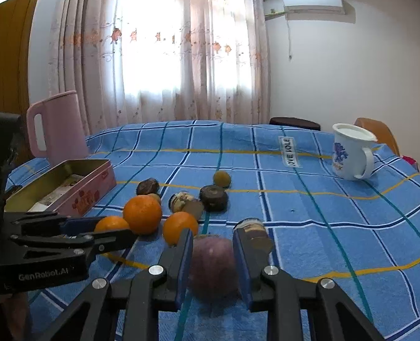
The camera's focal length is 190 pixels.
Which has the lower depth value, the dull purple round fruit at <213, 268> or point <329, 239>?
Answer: dull purple round fruit at <213, 268>
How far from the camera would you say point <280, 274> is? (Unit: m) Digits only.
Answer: 0.068
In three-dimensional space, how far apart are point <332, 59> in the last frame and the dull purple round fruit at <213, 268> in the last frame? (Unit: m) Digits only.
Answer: 2.597
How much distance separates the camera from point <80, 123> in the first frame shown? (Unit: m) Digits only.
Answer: 0.461
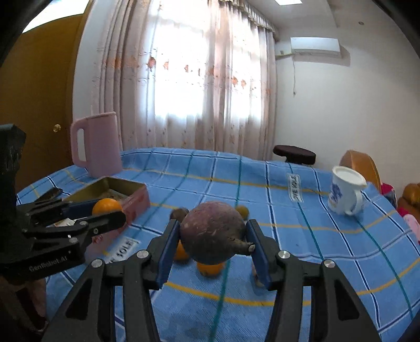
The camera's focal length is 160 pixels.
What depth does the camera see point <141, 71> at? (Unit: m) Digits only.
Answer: 0.912
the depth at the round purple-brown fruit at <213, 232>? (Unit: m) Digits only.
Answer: 0.099
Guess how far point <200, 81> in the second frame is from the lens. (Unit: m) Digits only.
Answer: 1.292
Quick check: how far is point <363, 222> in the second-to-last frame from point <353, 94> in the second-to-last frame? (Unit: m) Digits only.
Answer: 2.330
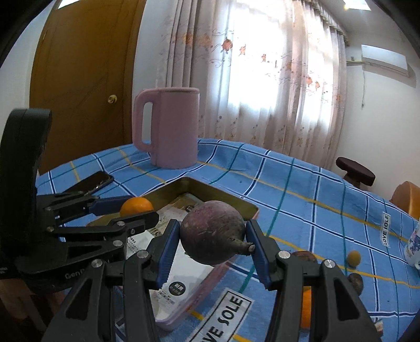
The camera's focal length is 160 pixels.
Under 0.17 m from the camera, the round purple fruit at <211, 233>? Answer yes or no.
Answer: Yes.
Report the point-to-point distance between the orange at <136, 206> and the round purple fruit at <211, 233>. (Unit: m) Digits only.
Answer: 0.092
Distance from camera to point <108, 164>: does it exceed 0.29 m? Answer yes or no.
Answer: Yes.
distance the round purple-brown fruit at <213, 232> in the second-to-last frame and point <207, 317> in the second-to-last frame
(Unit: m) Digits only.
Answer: 0.113
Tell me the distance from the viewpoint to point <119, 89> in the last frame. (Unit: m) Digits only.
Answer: 0.780
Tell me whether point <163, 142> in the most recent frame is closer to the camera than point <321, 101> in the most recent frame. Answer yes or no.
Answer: Yes.
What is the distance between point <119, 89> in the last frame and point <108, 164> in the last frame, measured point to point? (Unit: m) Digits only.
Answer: 0.742
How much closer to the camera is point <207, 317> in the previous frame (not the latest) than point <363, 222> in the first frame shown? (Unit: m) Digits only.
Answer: 0.062
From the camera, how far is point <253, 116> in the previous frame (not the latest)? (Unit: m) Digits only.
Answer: 1.983
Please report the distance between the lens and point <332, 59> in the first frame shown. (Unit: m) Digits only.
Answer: 1.672
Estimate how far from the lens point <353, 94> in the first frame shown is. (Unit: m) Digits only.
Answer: 1.654
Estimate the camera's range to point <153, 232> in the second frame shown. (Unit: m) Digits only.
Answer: 0.249
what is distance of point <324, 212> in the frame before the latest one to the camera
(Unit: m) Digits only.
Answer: 0.309
